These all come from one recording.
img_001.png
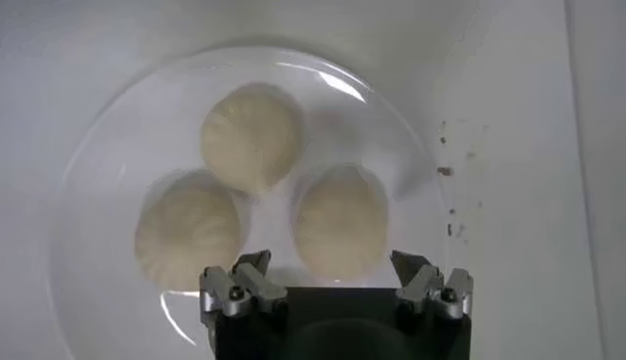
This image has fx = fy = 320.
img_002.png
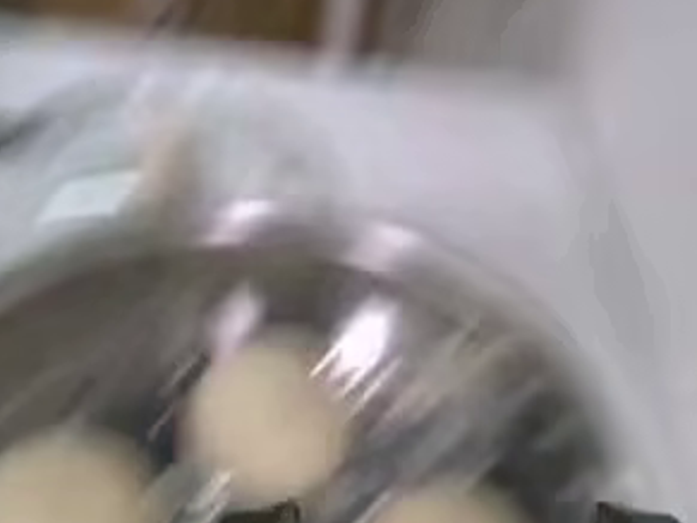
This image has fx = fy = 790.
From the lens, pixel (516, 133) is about 747 mm away.
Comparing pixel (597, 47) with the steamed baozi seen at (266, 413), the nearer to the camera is the steamed baozi seen at (266, 413).
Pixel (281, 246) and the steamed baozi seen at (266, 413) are 81 mm apart.
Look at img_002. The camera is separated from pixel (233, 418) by 364 mm.
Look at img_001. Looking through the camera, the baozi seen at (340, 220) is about 260 mm away.
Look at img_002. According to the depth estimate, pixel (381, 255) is 383 mm from the camera.
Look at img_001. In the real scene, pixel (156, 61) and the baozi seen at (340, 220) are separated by 210 mm, point to point.
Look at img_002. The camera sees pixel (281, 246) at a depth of 384 mm.
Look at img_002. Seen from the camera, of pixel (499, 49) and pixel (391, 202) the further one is pixel (499, 49).
